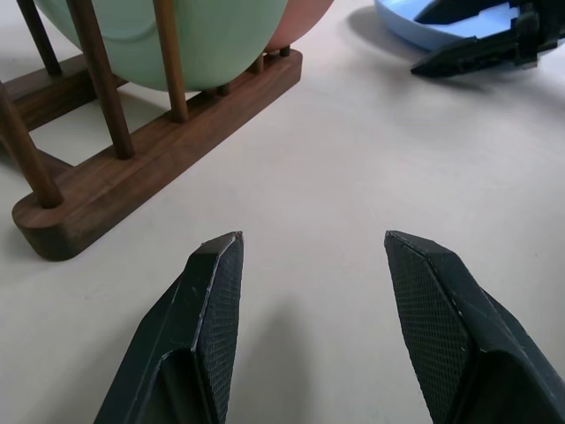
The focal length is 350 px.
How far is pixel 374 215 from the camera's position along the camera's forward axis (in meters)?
0.164

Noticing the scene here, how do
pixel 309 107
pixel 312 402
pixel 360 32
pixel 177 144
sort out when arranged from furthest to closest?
pixel 360 32
pixel 309 107
pixel 177 144
pixel 312 402

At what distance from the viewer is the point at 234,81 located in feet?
0.703

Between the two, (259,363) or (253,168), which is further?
(253,168)

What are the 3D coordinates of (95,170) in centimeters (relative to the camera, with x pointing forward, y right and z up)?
(14.7, -8.0, 1.8)

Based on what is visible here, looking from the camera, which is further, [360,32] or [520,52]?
[360,32]

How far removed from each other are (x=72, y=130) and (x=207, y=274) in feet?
0.572

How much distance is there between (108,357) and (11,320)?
39 millimetres

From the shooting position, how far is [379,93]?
255mm

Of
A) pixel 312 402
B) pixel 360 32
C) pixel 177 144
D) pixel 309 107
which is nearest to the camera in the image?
pixel 312 402

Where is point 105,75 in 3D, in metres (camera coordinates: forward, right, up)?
(0.135, -0.070, 0.054)

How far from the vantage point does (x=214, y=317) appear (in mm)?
71

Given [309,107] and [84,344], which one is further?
[309,107]

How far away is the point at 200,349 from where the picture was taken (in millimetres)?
62

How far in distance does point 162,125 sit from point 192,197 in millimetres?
40

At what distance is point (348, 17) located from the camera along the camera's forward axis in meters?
0.370

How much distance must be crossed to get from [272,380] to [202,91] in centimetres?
15.9

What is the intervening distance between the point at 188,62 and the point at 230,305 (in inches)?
5.06

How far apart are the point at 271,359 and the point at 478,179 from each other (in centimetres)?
15.0

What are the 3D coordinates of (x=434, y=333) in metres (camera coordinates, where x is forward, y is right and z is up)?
(0.072, 0.031, -0.025)

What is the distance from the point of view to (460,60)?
0.873 feet

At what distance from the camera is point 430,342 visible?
0.244 feet

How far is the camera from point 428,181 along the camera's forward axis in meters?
0.185
